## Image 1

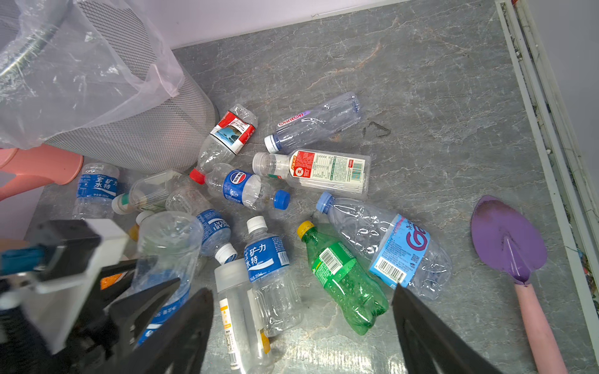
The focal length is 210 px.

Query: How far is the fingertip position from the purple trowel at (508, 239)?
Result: 33.1cm.
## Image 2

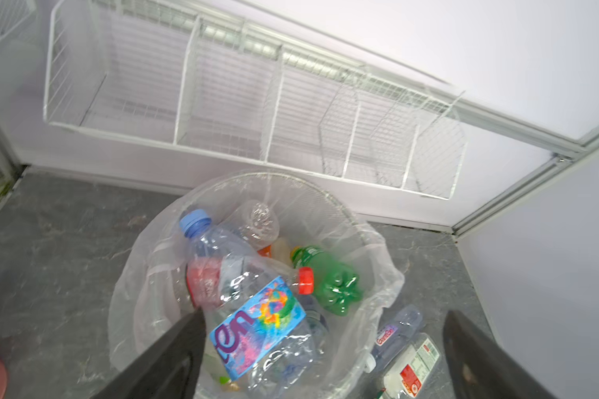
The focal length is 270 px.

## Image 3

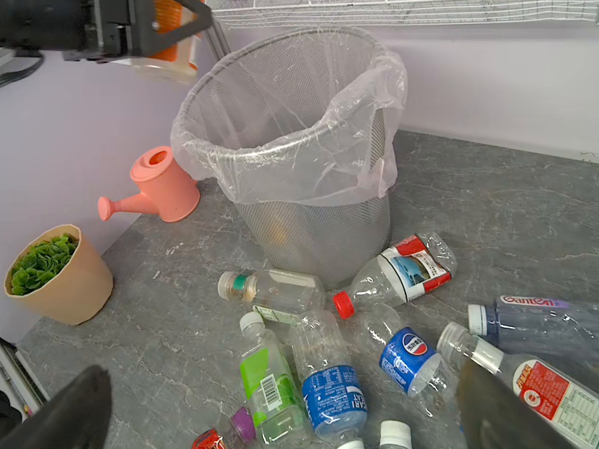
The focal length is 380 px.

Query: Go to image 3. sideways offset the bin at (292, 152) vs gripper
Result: 1.3cm to the right.
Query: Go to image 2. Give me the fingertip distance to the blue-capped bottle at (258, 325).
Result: 19.5cm.
